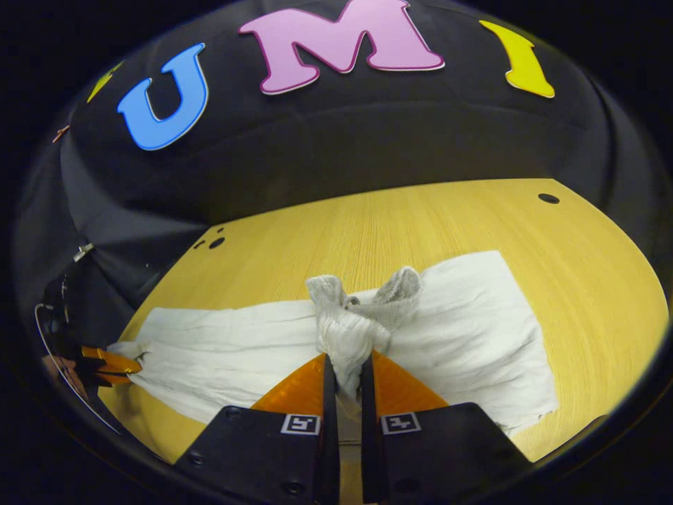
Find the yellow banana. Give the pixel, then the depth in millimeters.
I can't tell, because I don't see any yellow banana.
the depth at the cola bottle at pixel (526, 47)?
I can't find the cola bottle in this picture.
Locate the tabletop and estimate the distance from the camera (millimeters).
(386, 217), 437 millimeters
